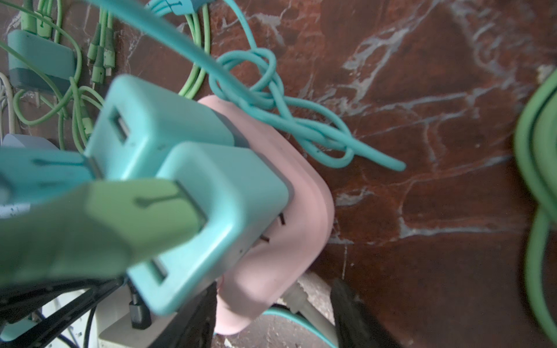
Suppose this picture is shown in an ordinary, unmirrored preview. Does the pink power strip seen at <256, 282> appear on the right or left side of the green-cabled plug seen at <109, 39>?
right
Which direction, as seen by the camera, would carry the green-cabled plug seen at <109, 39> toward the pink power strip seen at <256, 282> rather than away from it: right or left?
right
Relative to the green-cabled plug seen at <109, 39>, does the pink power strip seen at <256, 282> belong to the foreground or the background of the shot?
the foreground
